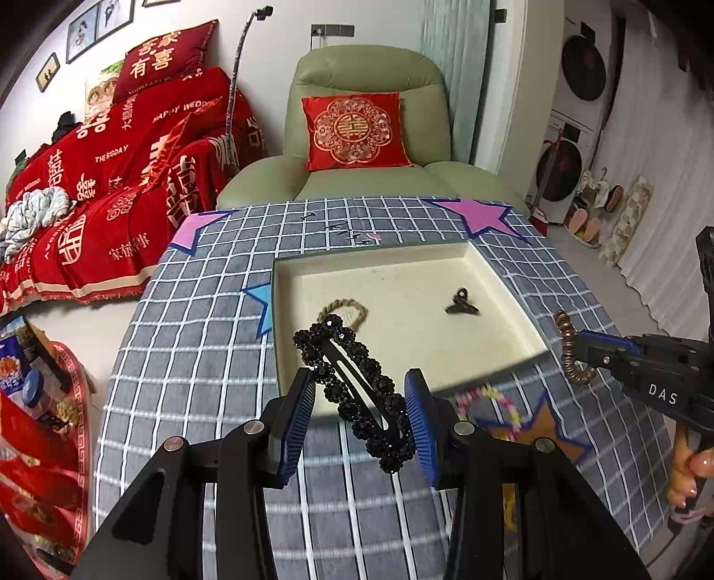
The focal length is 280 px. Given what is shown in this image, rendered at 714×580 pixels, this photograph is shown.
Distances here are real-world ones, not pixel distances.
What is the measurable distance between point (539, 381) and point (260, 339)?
0.330 metres

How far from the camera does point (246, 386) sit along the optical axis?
256 millimetres

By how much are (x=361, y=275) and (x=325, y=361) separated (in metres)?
0.256

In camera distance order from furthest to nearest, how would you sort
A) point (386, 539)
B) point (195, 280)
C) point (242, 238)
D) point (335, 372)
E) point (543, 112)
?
point (543, 112) > point (242, 238) > point (195, 280) > point (386, 539) > point (335, 372)

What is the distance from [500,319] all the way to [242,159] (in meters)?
1.346

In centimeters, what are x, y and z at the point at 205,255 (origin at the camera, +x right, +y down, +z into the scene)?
(-25.4, -8.2, 39.8)

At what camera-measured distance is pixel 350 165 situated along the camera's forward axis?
0.960 meters

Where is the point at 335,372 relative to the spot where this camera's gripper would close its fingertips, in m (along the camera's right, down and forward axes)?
(-0.011, -0.004, -0.008)

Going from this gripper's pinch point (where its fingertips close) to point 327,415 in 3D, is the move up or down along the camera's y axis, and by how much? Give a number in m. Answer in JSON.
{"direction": "down", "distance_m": 0.057}

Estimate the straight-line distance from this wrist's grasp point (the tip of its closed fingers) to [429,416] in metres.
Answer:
0.056

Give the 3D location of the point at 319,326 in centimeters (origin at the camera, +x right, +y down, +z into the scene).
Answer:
(-2.1, 1.1, 13.9)

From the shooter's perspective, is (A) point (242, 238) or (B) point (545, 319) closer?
(B) point (545, 319)

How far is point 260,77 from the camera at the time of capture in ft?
3.720

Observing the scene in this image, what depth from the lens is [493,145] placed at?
1.061 metres

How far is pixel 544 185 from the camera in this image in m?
1.287

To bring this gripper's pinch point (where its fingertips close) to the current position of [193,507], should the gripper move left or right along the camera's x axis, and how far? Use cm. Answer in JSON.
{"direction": "left", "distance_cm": 4.4}

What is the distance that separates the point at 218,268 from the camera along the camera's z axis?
0.377m

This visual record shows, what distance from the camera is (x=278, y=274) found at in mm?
349

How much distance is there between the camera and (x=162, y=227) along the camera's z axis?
32.50 inches

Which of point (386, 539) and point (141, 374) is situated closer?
point (386, 539)

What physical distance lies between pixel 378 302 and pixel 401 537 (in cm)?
26.1

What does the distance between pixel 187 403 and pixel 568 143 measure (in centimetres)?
221.2

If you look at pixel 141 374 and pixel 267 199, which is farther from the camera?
pixel 267 199

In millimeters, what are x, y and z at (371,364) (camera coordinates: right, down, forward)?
(5, 27, 124)

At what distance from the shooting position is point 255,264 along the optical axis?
0.386m

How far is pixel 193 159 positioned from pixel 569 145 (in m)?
2.127

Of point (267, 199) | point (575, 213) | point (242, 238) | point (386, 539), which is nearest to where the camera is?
point (386, 539)
